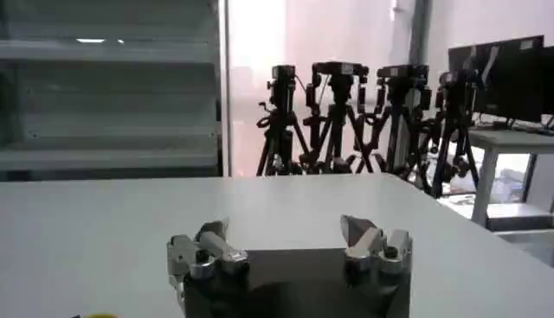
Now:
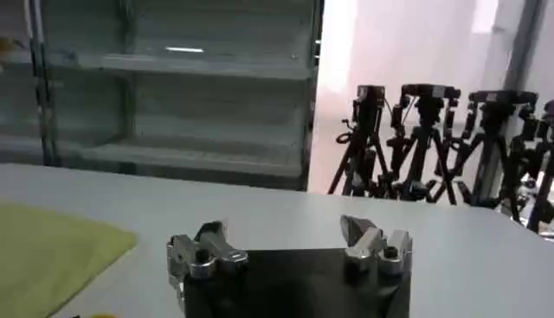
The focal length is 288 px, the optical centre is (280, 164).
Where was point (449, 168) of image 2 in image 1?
[366, 142]
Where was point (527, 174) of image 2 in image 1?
[431, 141]
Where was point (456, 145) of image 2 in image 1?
[370, 120]
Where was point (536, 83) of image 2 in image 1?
[431, 57]
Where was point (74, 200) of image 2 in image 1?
out of view
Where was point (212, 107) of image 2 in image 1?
[118, 100]
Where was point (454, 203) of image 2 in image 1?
[373, 175]
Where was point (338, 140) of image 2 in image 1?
[259, 124]
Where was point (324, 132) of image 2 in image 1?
[246, 118]
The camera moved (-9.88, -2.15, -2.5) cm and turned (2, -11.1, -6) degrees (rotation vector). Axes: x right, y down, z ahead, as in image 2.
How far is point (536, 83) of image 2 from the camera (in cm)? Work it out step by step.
Same point in image 1: (431, 57)
Lens distortion: small
Corrected for the turn = (431, 57) rotated by (-2, 11.1, 6) degrees = (521, 76)
Parallax in x = 521 - 536 = -15 px
Pixels from centre = 521 - 280 = 241 px
Depth = (focal length × move right - pixels from centre × move ahead) / parallax = (288 × (-9.88) - 241 × (-2.5)) / (-15) = (-2845.44 - (-602.5)) / (-15) = -2242.94 / (-15) = 149.5 cm
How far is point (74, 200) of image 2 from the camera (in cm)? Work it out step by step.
Same point in image 1: out of view, so can't triangulate
Depth ≈ 53.1 cm
